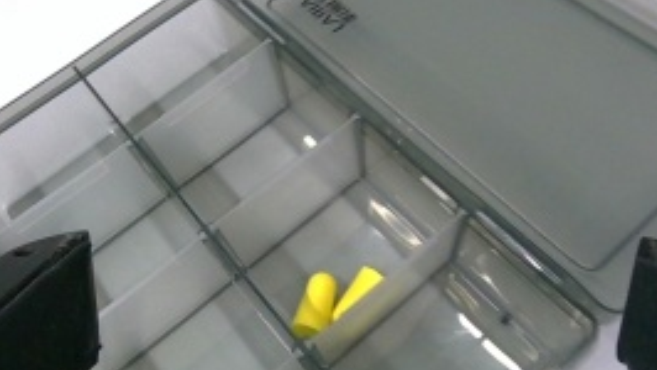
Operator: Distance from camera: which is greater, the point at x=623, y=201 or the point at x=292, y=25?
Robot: The point at x=292, y=25.
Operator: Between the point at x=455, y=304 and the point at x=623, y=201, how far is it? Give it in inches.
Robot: About 2.8 inches.
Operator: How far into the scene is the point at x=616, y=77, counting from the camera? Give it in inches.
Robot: About 8.8 inches.
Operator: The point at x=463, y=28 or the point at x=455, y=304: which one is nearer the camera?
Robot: The point at x=455, y=304.
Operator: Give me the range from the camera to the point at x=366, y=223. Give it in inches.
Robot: About 8.2 inches.
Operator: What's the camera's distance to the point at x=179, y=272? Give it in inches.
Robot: About 6.7 inches.
